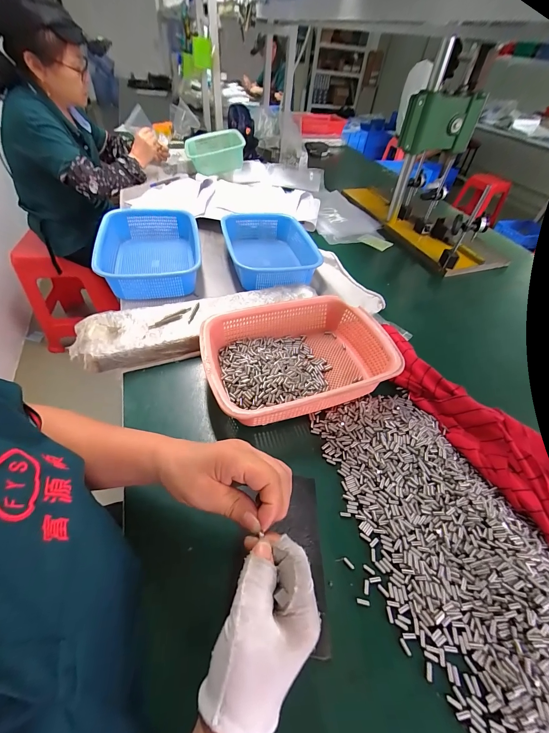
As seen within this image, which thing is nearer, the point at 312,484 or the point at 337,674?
the point at 337,674

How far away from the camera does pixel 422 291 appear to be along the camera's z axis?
0.76 metres

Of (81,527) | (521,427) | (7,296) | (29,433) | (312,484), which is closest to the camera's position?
(81,527)

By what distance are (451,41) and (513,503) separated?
95.0cm

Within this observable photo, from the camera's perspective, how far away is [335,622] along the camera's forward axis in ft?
0.97

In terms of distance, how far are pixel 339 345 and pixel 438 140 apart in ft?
2.31

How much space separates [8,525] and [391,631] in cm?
35.0

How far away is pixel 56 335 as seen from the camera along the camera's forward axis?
1353 mm

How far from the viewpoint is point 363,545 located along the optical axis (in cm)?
34.4

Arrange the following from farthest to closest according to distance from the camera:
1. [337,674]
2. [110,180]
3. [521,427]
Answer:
[110,180], [521,427], [337,674]

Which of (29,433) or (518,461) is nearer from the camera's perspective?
(29,433)

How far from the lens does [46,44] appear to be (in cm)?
73.4

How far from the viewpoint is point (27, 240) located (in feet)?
3.62

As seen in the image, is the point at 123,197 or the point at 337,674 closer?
the point at 337,674

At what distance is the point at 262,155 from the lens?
136.9 cm

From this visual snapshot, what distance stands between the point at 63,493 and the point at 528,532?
50.0 centimetres

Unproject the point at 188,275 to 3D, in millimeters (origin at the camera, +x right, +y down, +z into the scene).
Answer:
(-173, -183, 586)

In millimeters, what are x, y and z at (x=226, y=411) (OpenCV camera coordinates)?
(-62, 59, 374)

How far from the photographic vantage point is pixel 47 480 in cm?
20.6

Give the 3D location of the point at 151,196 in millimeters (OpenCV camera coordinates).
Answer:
(-405, -560, 955)

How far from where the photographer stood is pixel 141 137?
0.95m

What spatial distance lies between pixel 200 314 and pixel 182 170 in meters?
0.91

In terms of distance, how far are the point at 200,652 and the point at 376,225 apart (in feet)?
3.56
